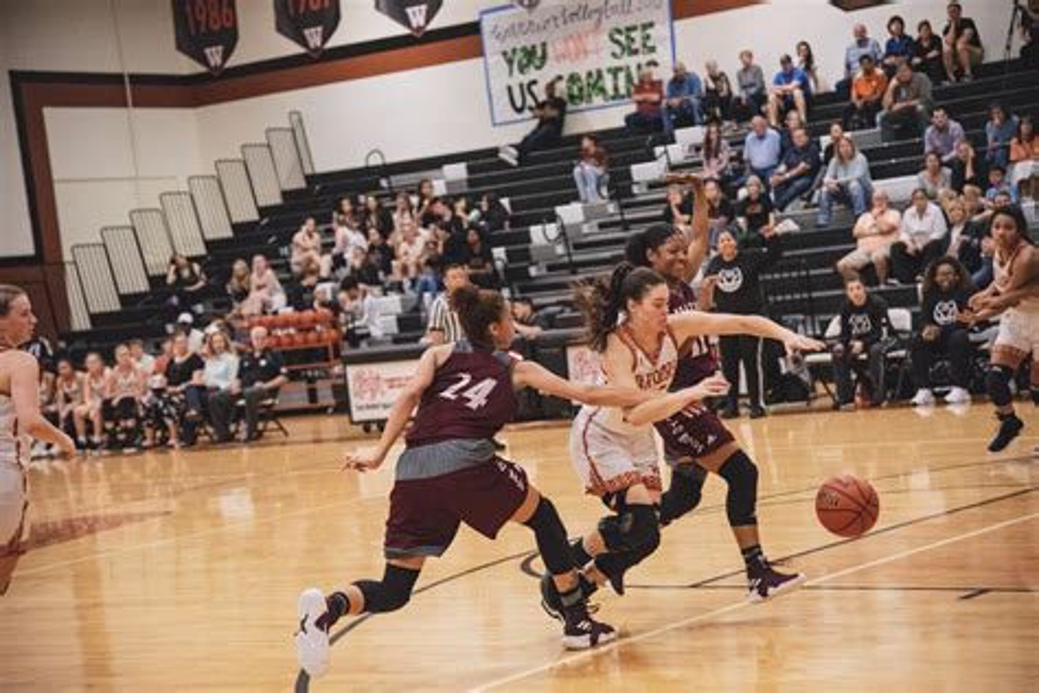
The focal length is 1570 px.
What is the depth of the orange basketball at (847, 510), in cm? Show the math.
Edge pixels: (814, 506), (880, 506)
Actual size ≈ 30.7 cm
Size in pixels = 880 - 814 = 66 px
Depth = focal length · actual size / size in pixels = 1570 · 30.7 / 66 = 730.3 cm
